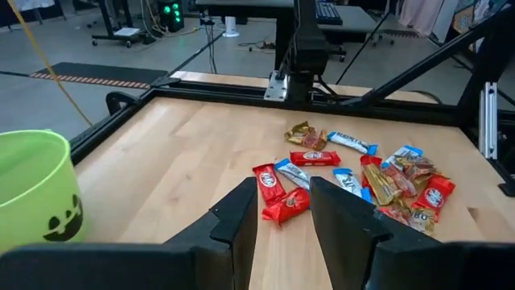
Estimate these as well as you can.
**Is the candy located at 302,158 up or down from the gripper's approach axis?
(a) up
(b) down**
b

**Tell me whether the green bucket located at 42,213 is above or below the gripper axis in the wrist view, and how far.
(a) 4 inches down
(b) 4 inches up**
a

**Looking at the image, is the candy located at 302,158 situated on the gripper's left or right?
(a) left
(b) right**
b

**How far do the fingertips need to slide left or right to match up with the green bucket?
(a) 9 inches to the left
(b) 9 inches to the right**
a

